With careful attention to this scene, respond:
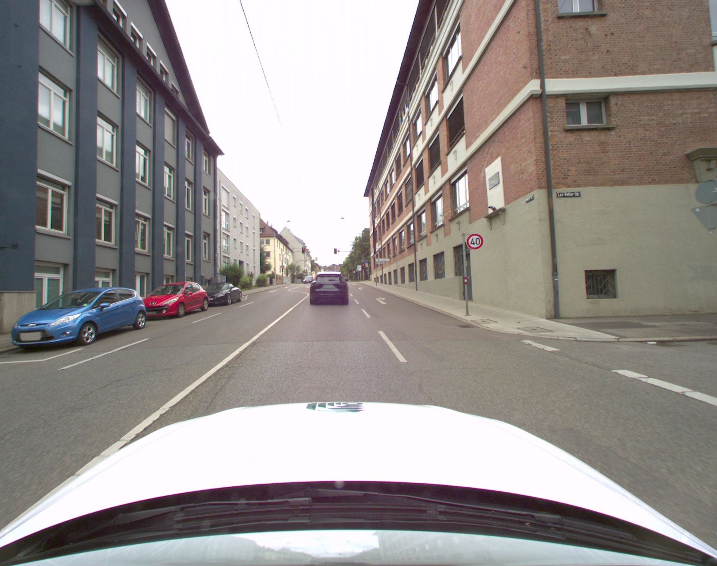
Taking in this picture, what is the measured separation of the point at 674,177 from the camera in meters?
11.6

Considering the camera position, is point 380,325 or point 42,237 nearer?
point 380,325

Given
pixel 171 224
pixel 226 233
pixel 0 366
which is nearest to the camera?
pixel 0 366

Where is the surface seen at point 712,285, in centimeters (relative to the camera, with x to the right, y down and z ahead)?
(1076, 5, 1158)

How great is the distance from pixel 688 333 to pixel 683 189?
5663mm

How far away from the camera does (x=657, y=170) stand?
38.1 feet

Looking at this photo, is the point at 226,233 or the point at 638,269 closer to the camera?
the point at 638,269

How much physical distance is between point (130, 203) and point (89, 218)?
3.42 m

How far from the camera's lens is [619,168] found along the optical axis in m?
11.5

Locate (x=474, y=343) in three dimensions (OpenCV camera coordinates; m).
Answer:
(2.42, 1.27, 7.66)

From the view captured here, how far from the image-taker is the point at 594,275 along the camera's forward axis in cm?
1153

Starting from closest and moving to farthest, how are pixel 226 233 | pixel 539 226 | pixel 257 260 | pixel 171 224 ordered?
1. pixel 539 226
2. pixel 171 224
3. pixel 226 233
4. pixel 257 260

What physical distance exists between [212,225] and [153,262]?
10.7 meters

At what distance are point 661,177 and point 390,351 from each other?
11.1 m

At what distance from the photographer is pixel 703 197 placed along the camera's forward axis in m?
9.39

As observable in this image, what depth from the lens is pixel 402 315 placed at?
43.5ft

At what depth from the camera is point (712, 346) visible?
7.43 m

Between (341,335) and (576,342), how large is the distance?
5212mm

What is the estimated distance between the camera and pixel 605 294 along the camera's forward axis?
38.3 feet

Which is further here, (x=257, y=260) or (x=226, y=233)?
(x=257, y=260)

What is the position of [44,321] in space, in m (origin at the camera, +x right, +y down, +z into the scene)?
(-7.63, 0.92, 7.78)

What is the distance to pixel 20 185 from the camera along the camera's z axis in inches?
411

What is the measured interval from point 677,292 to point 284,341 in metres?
12.1
